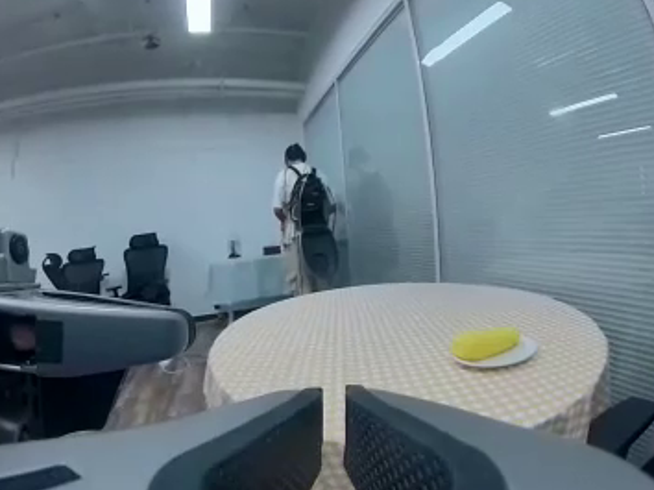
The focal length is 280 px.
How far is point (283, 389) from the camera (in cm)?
42.3
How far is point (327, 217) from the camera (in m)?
2.25
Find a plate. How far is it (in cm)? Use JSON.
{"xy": [529, 346], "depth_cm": 45.5}
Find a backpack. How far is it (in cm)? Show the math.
Location: (307, 198)
Edges: (308, 172), (308, 226)
Size in pixels = 226 − 172 = 54 px
Actual size ≈ 42.4 cm
Depth = focal length × actual size / size in pixels = 280 × 42.4 / 54 = 219.9 cm
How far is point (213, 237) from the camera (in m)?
3.16
